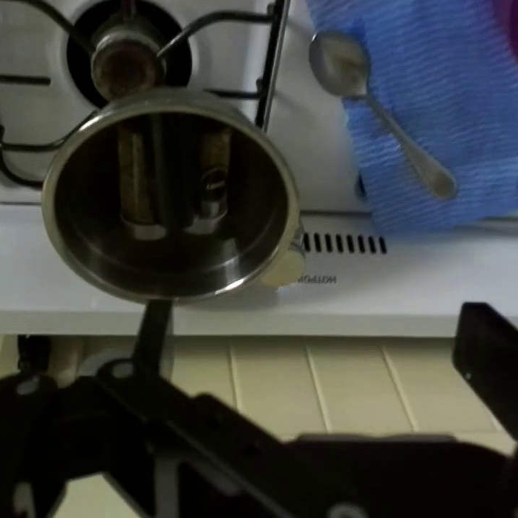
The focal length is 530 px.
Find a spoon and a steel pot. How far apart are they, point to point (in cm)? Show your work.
Spoon: pixel (341, 63), depth ≈ 40.2 cm
Steel pot: pixel (171, 220), depth ≈ 37.8 cm
Gap across the image ≈ 17.6 cm
Depth gap = 40.2 − 37.8 = 2.4 cm
Total distance = √(gap across the image² + depth gap²) = √(17.6² + 2.4²) = 17.8 cm
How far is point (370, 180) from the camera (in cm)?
46.7
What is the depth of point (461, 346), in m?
0.157
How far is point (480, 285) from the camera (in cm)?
49.7
